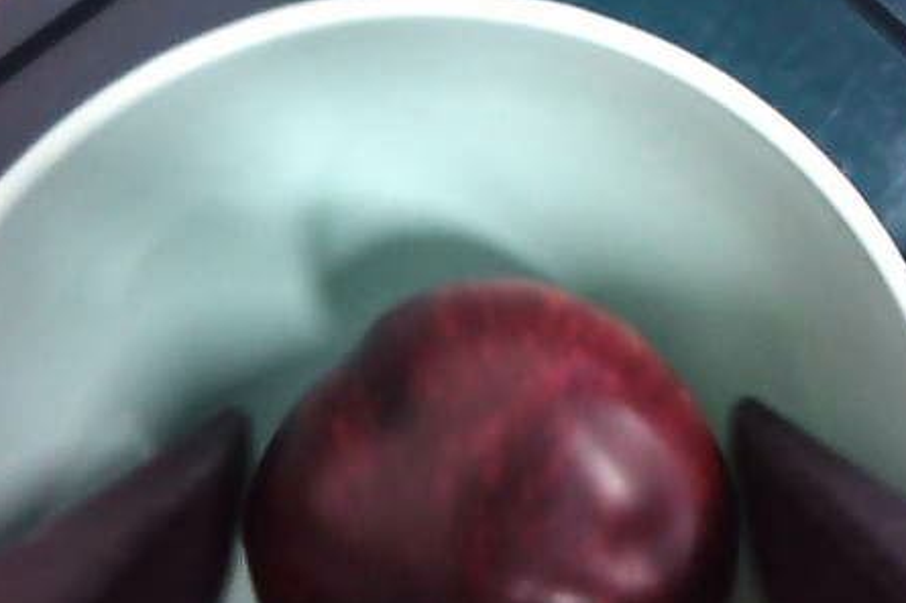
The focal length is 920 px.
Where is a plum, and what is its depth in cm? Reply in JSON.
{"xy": [489, 502], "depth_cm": 9.1}
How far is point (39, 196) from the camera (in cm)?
11.1
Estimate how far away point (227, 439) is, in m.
0.111
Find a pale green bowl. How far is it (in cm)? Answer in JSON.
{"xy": [438, 125], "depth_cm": 14.2}
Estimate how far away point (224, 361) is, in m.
0.149
